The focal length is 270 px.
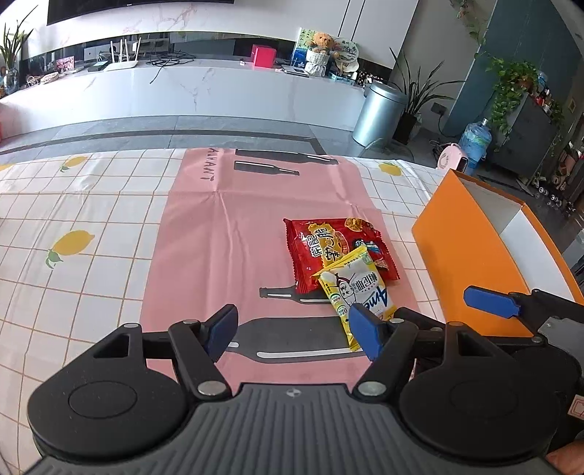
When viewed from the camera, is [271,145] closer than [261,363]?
No

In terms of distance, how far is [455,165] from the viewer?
4.865 feet

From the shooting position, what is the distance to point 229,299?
242 mm

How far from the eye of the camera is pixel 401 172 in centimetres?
50.6

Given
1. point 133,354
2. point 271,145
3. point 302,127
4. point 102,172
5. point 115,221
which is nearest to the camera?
point 133,354

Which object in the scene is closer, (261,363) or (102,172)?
(261,363)

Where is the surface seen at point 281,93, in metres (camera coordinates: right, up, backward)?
(-0.064, 0.864, -1.398)

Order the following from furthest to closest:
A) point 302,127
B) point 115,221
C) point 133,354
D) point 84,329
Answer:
point 302,127, point 115,221, point 84,329, point 133,354

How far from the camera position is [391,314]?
25.6 centimetres

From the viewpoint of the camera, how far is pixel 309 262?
0.273 meters

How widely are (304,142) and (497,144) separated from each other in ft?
6.613

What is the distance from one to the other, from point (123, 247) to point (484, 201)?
0.489 meters

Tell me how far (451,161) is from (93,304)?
190.9 centimetres

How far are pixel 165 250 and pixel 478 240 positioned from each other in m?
0.332

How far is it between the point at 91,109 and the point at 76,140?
241 mm

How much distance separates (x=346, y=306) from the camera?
0.240 meters

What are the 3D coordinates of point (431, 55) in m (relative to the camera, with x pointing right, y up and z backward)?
(1.076, 1.457, -1.522)

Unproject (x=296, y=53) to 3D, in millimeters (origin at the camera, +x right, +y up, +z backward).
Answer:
(22, 1194, -1404)

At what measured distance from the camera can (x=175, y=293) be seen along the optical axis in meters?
0.232

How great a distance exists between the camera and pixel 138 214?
0.282 meters

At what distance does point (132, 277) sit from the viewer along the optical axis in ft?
0.750

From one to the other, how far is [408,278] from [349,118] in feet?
5.135

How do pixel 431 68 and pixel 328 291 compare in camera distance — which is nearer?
pixel 328 291
